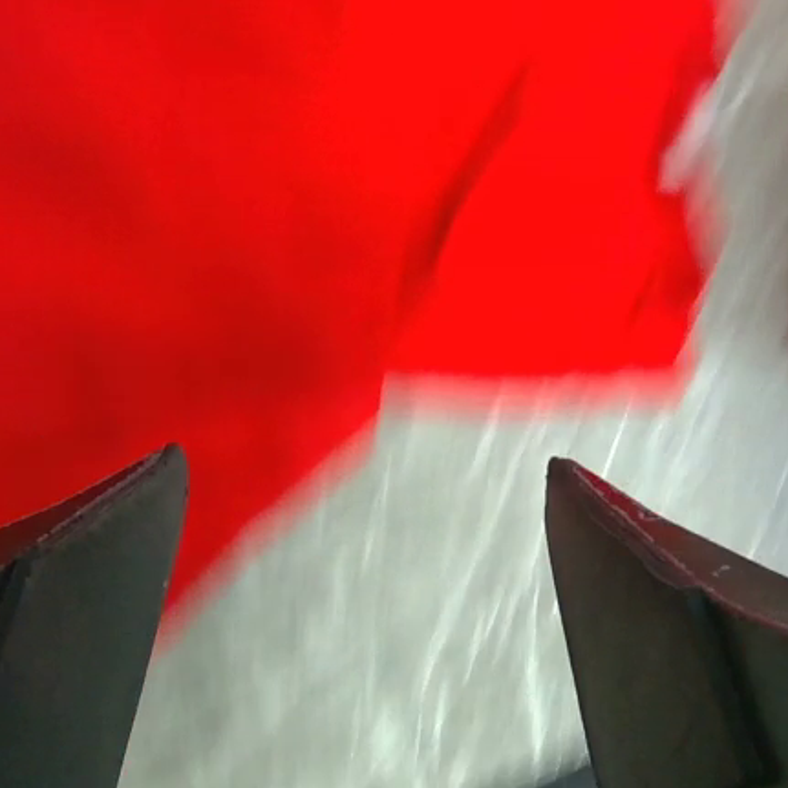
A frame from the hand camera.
| end effector tip to the red cloth at 149,192 distance (centimeters) | 13.5 |
